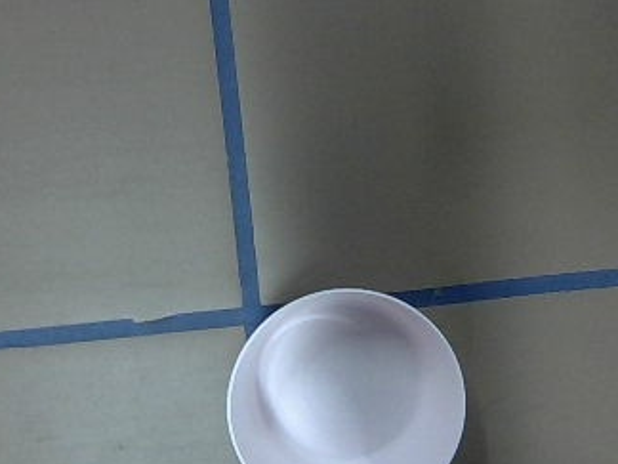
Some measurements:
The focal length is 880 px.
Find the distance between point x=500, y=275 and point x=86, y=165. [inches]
9.0 inches
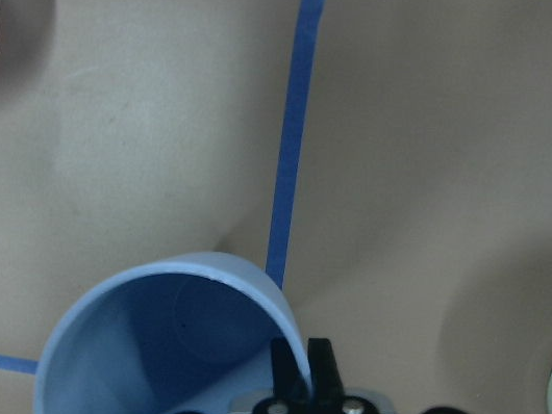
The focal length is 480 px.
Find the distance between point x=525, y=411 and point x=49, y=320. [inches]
10.3 inches
